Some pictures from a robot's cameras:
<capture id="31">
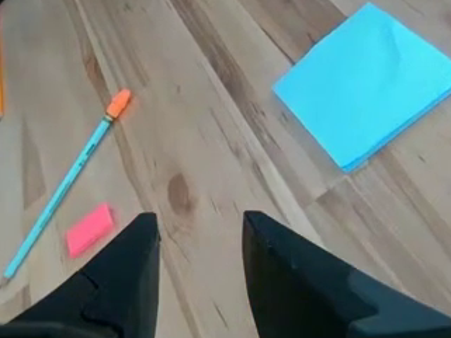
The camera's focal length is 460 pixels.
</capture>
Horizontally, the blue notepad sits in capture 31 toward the right.
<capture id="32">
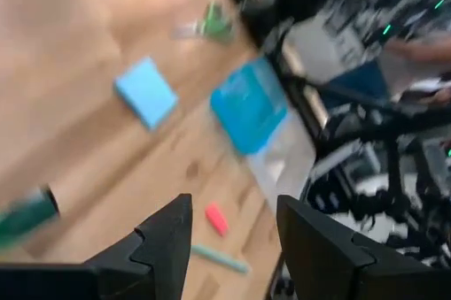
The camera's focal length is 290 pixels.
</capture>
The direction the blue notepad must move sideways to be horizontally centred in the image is right.
